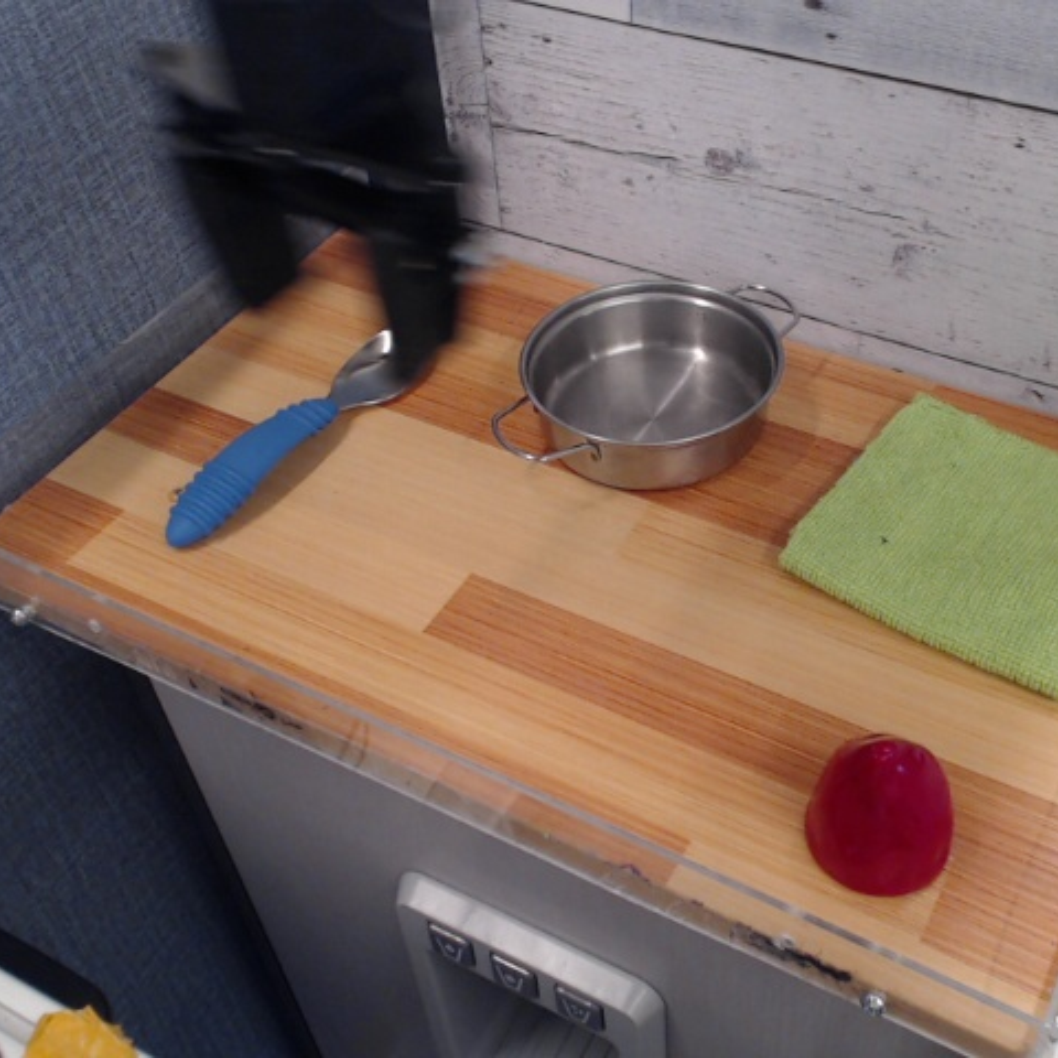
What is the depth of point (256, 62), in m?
0.31
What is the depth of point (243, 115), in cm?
32.2
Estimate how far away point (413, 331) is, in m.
0.33
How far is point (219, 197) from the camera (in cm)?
34.8
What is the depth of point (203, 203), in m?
0.35
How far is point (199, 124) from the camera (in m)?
0.34
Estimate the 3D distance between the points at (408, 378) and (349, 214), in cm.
4.4
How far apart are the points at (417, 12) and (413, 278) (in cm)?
6.4
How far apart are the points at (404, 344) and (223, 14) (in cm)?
8.6
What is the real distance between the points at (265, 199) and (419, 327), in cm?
7.2
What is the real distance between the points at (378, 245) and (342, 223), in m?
0.03
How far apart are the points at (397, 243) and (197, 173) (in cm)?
6.8
